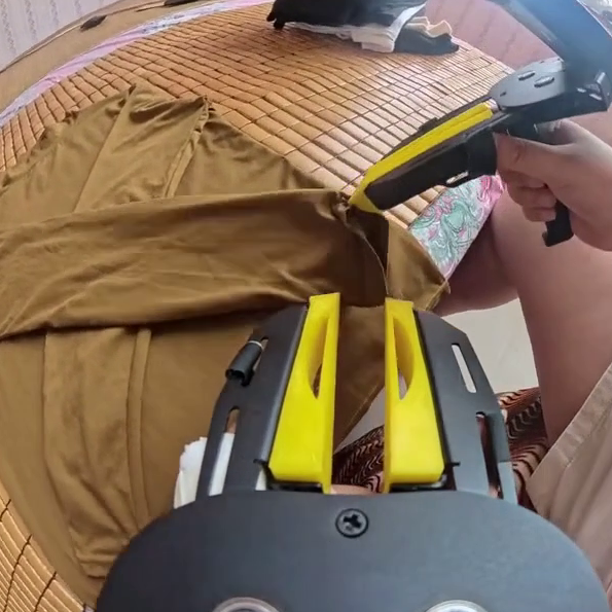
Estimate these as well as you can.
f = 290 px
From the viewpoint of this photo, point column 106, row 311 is 266 millimeters away.
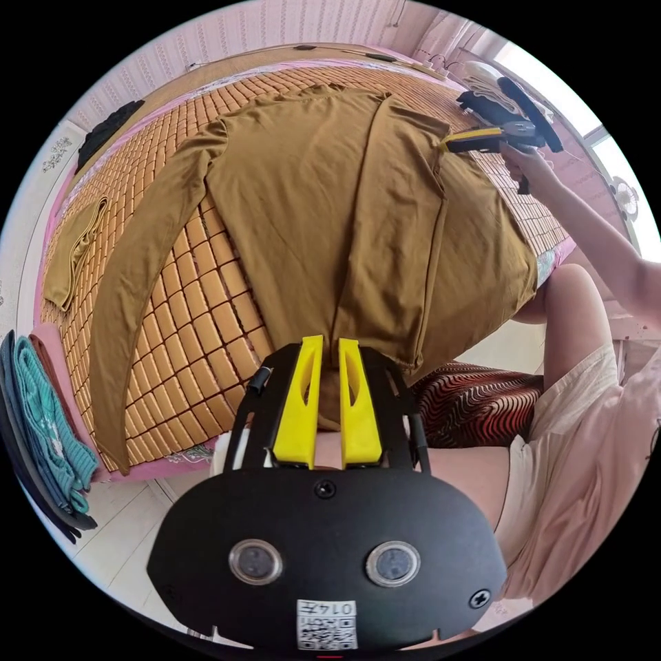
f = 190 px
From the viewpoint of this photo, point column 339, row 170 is 227 millimeters away.
